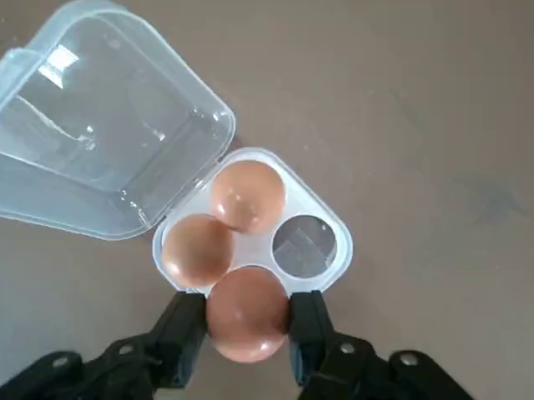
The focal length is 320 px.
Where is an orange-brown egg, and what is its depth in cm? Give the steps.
Position in the image: (197, 254)
Edges: (197, 214), (197, 287)
Apparent span = 287 - 214 = 73 px
Physical span ~ 4.3 cm
Depth = focal length * physical span / apparent span = 320 * 4.3 / 73 = 18.8 cm
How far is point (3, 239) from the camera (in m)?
0.240
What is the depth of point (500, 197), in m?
0.227
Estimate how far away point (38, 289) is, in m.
0.242
